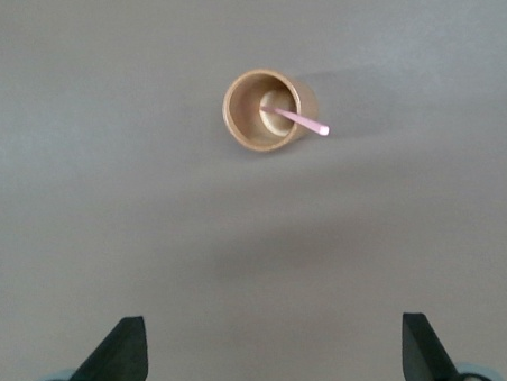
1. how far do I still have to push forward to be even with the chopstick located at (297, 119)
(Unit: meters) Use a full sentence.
The approach depth from the fingertips to the chopstick located at (297, 119) is about 0.279 meters.
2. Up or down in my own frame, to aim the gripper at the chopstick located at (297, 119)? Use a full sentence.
In the end effector's frame, the vertical direction toward the chopstick located at (297, 119) is up.
